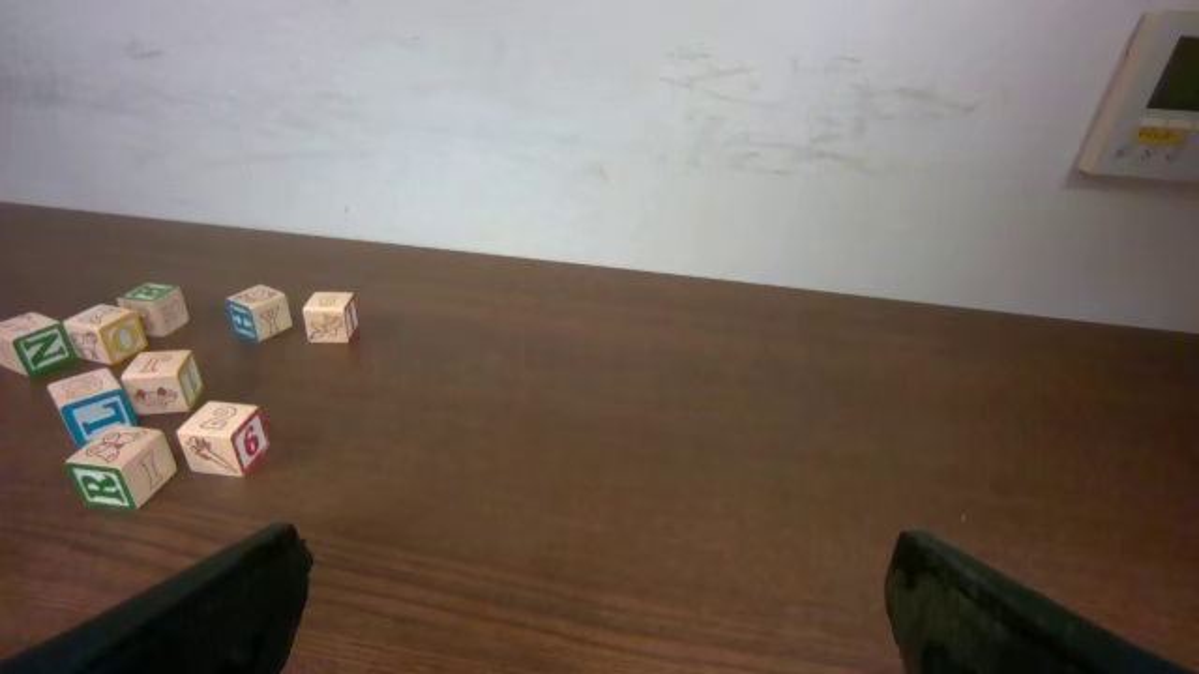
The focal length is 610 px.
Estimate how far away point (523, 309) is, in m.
0.535
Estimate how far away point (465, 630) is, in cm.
26.7
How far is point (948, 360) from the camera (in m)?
0.500
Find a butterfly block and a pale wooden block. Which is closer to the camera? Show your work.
Butterfly block: pixel (160, 380), depth ≈ 37.0 cm
Pale wooden block: pixel (122, 467), depth ≈ 30.1 cm
Comparison: 30.1 < 37.0
Closer: pale wooden block
